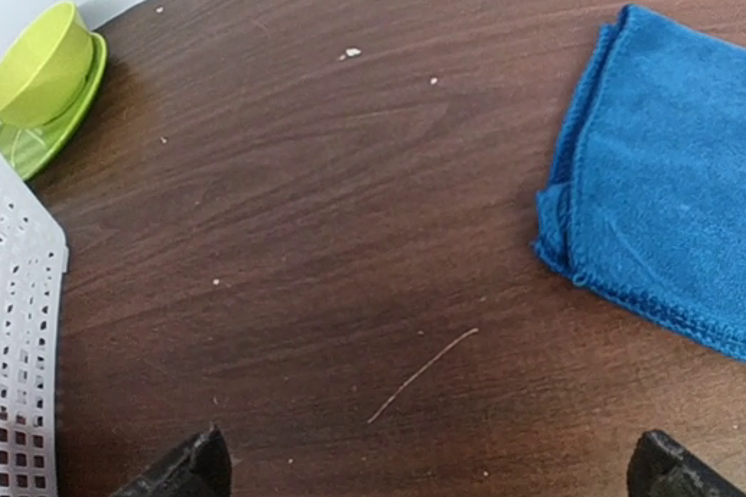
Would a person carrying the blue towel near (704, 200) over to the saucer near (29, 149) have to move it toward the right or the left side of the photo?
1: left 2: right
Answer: 1
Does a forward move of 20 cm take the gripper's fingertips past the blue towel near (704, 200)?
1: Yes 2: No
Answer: 1
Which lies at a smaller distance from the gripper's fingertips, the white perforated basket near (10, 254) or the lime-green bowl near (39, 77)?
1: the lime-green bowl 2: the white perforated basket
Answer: 2
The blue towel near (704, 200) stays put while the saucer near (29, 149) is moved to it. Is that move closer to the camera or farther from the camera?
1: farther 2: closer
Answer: 2
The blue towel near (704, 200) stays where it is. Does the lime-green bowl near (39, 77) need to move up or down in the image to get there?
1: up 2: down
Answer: 2
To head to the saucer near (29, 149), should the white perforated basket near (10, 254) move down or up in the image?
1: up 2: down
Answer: 1
